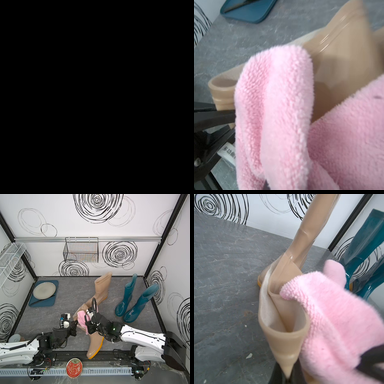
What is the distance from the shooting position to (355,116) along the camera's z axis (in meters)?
0.09

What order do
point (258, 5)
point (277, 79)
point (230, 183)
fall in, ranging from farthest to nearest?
point (258, 5) > point (230, 183) > point (277, 79)

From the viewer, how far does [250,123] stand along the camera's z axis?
0.08m

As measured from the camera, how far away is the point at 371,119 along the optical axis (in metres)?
0.08

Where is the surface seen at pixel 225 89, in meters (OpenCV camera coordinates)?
(-0.053, -0.004, 0.111)

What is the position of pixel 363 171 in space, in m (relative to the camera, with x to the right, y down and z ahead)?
(0.046, 0.045, 0.086)

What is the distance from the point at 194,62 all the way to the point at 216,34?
11.4 cm

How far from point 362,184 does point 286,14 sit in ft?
1.28

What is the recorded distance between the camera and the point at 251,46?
1.240ft

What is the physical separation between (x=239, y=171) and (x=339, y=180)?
0.218 feet

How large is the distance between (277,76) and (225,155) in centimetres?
9.5

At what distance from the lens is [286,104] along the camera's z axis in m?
0.07

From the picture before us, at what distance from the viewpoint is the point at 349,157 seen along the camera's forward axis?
88 mm

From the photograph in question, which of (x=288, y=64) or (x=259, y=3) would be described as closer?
(x=288, y=64)

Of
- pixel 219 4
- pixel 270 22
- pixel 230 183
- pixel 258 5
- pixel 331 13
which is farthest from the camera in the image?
pixel 219 4

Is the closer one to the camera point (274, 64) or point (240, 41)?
point (274, 64)

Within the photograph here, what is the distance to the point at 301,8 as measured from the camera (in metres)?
0.37

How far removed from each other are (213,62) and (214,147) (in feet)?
1.16

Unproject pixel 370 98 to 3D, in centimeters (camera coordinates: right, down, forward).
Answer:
(4.8, 0.2, 8.4)

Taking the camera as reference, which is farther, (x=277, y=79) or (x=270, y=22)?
(x=270, y=22)

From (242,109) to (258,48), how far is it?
0.31 metres

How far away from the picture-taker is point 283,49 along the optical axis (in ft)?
0.28

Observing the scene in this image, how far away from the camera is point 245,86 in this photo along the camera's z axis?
0.273 feet
